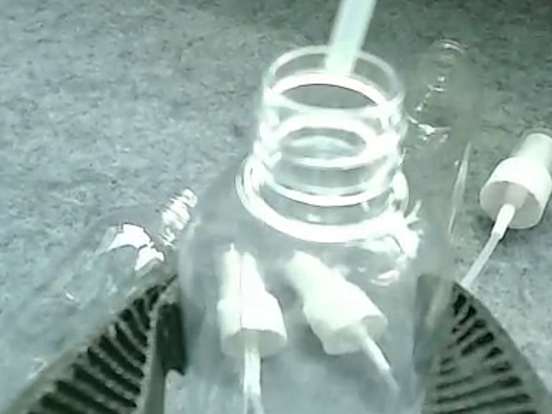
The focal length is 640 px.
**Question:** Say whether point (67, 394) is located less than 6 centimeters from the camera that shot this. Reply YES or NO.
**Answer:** NO

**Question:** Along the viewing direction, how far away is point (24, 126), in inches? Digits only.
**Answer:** 11.1

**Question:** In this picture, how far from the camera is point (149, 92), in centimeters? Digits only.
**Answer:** 29.7

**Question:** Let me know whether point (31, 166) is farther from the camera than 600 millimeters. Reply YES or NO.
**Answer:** NO

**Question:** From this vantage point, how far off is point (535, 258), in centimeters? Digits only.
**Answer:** 23.8

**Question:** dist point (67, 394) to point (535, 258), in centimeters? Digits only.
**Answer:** 19.1

